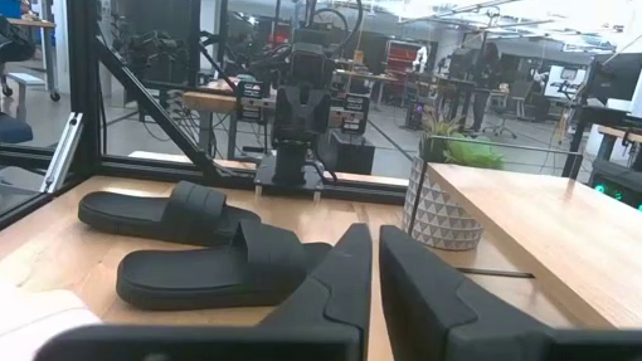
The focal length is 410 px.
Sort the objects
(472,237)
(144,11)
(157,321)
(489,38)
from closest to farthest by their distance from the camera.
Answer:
(157,321)
(472,237)
(144,11)
(489,38)

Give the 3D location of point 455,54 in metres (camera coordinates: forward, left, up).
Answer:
(4.216, -1.387, 1.299)

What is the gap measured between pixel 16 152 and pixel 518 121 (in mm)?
4373

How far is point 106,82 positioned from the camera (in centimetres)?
76.1

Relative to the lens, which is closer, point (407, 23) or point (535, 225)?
point (535, 225)

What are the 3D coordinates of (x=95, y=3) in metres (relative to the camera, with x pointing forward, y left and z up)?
(0.670, 0.363, 0.285)

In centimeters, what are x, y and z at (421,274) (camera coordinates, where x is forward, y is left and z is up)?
(8.0, -2.0, -1.8)

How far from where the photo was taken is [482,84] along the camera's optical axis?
165.33 inches

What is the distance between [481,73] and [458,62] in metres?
0.259

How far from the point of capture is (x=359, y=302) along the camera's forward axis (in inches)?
2.66

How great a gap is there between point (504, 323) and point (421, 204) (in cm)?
56.8

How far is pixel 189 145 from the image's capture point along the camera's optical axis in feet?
2.441

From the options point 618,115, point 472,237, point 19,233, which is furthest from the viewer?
point 618,115

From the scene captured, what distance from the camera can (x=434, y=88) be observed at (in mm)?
4339

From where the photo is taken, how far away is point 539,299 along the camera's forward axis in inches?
19.70

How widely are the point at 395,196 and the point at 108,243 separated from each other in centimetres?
48.6

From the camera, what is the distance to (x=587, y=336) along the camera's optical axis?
0.120ft

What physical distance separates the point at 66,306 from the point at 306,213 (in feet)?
1.395

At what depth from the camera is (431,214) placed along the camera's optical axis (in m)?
0.605

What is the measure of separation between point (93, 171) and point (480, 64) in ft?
13.688

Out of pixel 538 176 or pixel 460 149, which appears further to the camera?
pixel 460 149

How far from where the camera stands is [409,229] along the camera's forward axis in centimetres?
64.2
